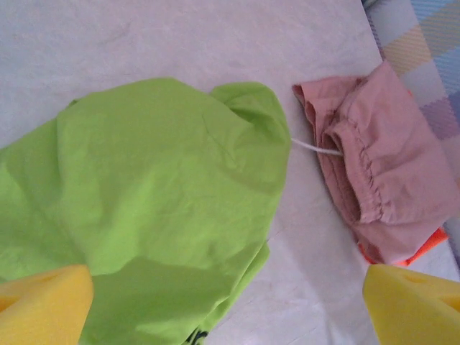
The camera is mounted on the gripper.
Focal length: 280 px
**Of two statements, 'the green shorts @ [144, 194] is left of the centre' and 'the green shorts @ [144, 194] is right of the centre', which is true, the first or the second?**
The first.

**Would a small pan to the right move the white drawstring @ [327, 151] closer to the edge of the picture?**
No.

